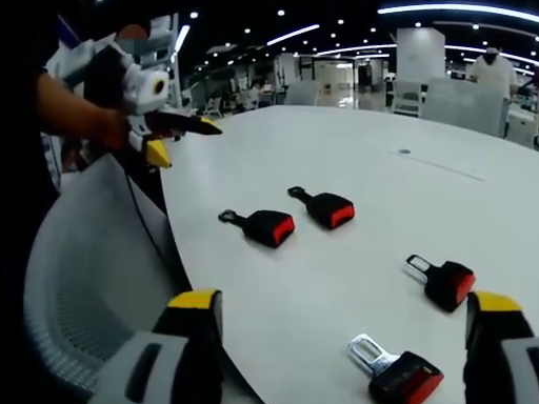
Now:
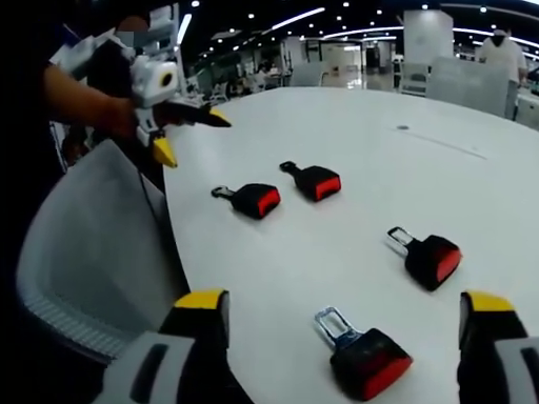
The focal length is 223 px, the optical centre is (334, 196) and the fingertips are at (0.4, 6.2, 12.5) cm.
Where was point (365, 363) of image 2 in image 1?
[404, 383]
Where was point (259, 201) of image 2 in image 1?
[274, 229]
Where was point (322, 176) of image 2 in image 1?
[336, 203]
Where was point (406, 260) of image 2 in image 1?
[426, 286]
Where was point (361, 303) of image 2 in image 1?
[387, 328]
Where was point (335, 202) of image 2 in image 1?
[349, 229]
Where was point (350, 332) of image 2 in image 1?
[384, 357]
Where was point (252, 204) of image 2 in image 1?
[265, 232]
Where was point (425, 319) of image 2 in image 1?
[447, 338]
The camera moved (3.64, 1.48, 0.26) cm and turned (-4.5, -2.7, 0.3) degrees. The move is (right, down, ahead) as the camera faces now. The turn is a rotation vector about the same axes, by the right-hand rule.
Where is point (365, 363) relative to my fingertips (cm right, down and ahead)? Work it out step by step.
In image 1: (404, 383)
Lens distortion: too large to triangulate
Depth by eye ~ 12.0 cm
Right of the camera ~ 2.1 cm
Down from the camera ~ 11.5 cm
Offset = (right, down, depth) - fingertips = (2.1, 11.5, 12.0) - (0.4, 6.2, 12.5) = (1.7, 5.3, -0.5) cm
Between the fingers? no
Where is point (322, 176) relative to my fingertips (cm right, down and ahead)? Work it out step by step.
In image 1: (336, 203)
Lens distortion: small
Corrected for the turn = (336, 203) rotated by (4.5, 2.7, -0.3) degrees = (347, 185)
Disparity in x = 347 - 322 = 25 px
Pixels from centre = 347 - 334 = 13 px
Depth = (focal length * move right - pixels from centre * move ahead) / disparity = (223 * 3.64 - 13 * 0.26) / 25 = (811.72 - 3.38) / 25 = 808.34 / 25 = 32.3 cm
Right of the camera = (x - centre x) * depth / focal length = (322 - 334) * 32.3 / 223 = -1.7 cm
Down from the camera = (y - centre y) * depth / focal length = (176 - 196) * 32.3 / 223 = -2.9 cm
Offset = (right, down, depth) - fingertips = (-1.7, -2.9, 32.3) - (0.4, 6.2, 12.5) = (-2.1, -9.1, 19.8) cm
Between the fingers? no
